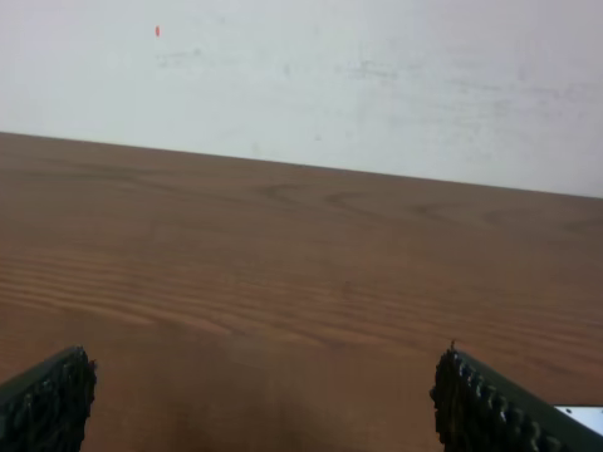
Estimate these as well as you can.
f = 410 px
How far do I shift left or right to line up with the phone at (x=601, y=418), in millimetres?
230 millimetres to the right.
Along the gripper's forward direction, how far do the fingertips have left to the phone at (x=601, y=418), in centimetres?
12.2 centimetres.
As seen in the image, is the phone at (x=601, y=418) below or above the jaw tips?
Below.
